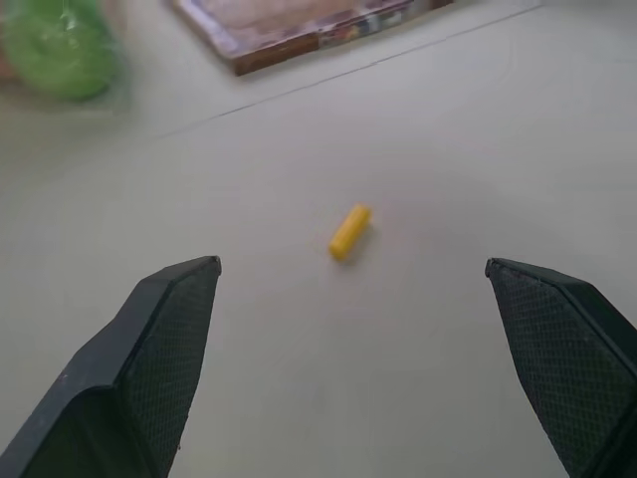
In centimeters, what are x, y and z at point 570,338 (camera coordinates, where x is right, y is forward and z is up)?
(4.5, 6.9, -1.7)

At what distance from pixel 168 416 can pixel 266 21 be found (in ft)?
1.191

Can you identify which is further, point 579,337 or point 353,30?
point 353,30

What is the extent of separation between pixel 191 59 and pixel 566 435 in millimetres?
360

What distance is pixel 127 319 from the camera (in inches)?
2.59

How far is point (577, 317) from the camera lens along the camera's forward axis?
0.222 ft

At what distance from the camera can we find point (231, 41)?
1.087 feet

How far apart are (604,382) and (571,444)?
1.6cm

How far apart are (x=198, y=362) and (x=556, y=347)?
72 mm

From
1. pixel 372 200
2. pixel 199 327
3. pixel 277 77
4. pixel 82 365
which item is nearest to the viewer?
pixel 82 365

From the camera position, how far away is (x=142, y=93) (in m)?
0.309

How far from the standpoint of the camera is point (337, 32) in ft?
1.134

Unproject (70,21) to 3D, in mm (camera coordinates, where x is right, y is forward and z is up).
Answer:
(-178, 278, 157)

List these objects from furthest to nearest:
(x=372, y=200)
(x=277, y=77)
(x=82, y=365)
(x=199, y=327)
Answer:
1. (x=277, y=77)
2. (x=372, y=200)
3. (x=199, y=327)
4. (x=82, y=365)

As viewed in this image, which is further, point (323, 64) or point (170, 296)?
point (323, 64)

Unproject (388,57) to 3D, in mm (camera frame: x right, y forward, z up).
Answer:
(58, 328, 154)

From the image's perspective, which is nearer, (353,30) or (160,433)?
(160,433)

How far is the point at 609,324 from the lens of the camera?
0.065 m

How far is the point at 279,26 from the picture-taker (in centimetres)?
34.5

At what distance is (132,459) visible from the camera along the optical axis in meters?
0.061

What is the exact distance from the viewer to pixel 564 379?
0.071 m

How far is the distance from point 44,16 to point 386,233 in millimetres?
282
